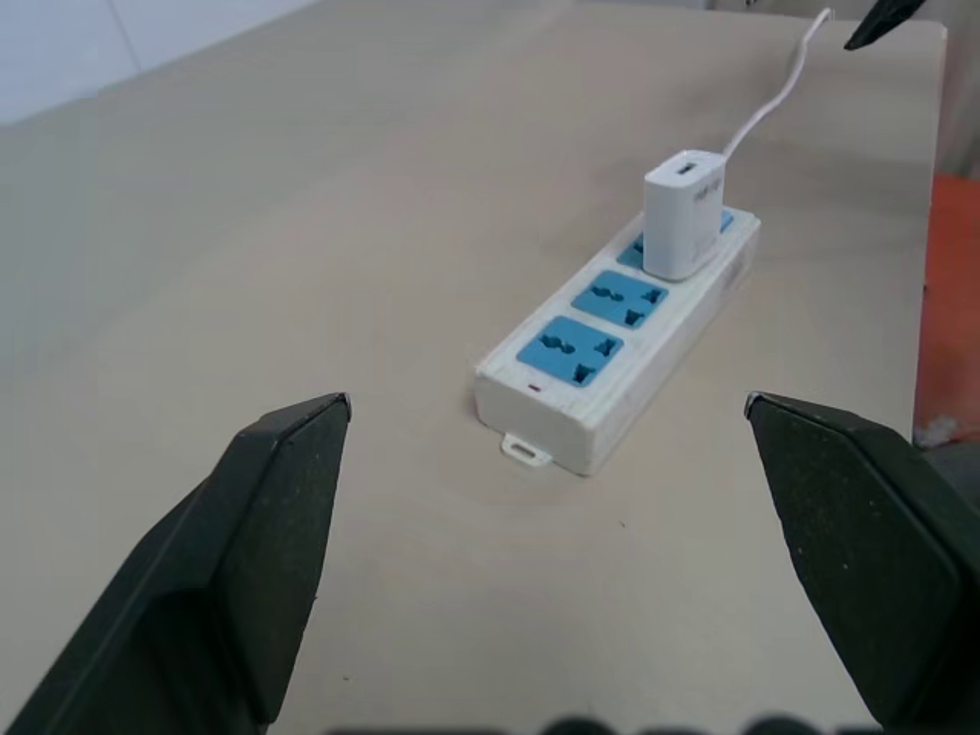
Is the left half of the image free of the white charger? Yes
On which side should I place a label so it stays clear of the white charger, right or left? Left
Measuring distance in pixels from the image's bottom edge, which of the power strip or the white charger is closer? The power strip
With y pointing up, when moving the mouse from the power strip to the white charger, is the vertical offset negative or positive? Positive
